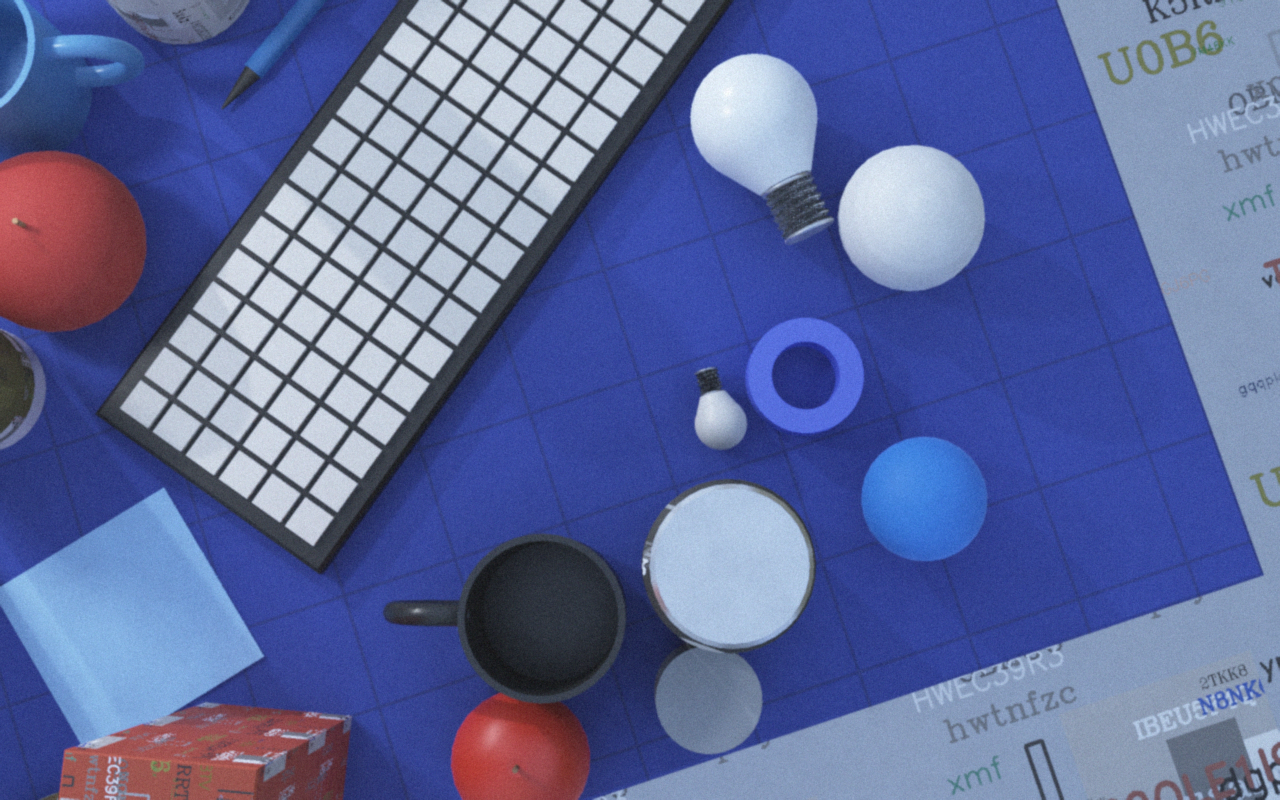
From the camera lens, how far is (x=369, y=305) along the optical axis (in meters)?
0.794

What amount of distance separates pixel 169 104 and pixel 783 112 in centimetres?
29.8

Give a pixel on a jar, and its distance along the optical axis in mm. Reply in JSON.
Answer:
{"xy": [729, 566], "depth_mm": 667}

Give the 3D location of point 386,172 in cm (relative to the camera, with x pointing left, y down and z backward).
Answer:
(12.0, -10.8, -80.3)

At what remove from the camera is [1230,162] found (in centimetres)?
147.4

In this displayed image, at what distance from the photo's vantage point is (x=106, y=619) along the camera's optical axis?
0.795m

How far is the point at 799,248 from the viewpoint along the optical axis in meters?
0.815

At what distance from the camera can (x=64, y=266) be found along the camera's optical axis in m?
0.742

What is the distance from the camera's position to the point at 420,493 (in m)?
0.803

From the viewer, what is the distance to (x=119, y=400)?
79.3cm

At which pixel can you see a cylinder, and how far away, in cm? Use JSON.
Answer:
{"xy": [707, 699], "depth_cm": 74.0}

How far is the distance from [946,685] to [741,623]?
812mm

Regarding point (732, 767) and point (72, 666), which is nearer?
point (72, 666)

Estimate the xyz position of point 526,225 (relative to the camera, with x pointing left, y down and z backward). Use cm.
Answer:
(5.3, -8.2, -79.8)

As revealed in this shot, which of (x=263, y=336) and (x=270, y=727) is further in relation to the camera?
(x=263, y=336)

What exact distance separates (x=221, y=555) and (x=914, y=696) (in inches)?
30.82

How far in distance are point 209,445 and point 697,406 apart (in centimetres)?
22.9

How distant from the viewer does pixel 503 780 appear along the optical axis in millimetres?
735
